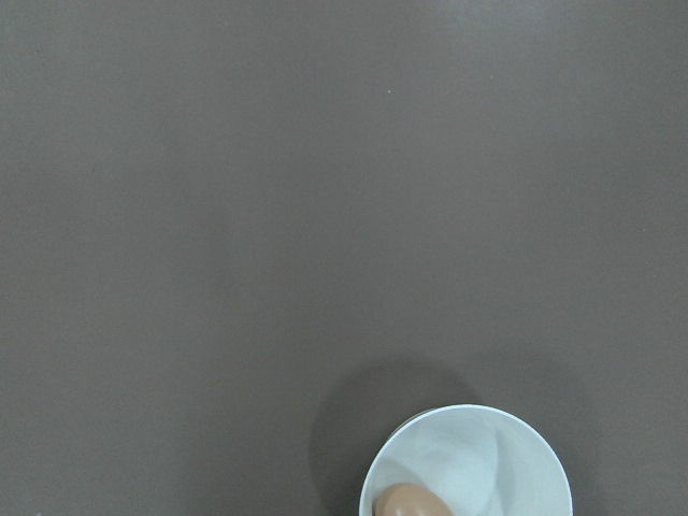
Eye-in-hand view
The camera sees the spot at x=352, y=202 at a depth of 33 centimeters.
The camera sees the spot at x=432, y=191 at a depth of 34 centimeters.
Looking through the camera, the spot at x=653, y=202 is about 34 centimeters away.
The camera is separated from the spot at x=317, y=82 by 34 centimeters.
The direct distance between the spot at x=352, y=202 and the spot at x=317, y=82 works out to 9 centimeters.
In this image, the depth of the spot at x=340, y=81 is roughly 34 centimeters.
The photo places the spot at x=263, y=41 at a depth of 34 centimeters.
